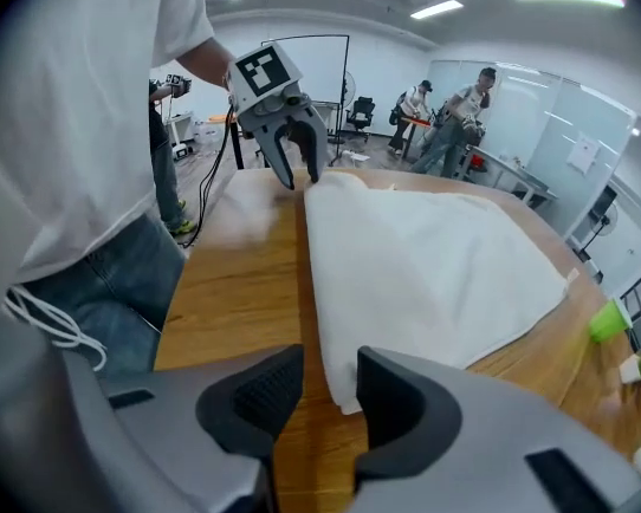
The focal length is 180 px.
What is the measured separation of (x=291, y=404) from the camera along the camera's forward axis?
0.264 feet

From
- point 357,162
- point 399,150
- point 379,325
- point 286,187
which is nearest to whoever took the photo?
point 379,325

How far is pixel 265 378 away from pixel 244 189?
0.319 m

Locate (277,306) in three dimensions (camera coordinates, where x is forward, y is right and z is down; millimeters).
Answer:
(155, -39, 45)

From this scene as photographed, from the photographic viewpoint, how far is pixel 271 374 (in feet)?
0.228

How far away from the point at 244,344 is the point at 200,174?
311.8cm

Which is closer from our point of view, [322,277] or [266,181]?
[322,277]

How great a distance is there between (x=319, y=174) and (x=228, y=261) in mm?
186

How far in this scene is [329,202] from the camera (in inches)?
9.43

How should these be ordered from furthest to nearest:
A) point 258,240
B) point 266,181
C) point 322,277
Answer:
point 266,181 > point 258,240 > point 322,277

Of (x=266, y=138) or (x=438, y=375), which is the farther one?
(x=266, y=138)

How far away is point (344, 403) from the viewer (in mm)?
99

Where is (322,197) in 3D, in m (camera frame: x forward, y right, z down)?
(0.249, 0.002, -0.084)

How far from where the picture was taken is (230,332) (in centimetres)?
13.6

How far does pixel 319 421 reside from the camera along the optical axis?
0.095 m

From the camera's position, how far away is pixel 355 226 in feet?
0.612

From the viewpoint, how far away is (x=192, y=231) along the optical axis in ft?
4.745

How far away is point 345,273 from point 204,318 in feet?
0.442

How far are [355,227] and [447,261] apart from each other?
12.9 centimetres

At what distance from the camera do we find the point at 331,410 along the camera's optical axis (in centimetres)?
10.0

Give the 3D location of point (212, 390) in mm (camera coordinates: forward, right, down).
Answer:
(47, -37, 45)

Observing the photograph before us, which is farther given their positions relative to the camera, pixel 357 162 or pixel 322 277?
pixel 357 162

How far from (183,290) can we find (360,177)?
0.367 meters
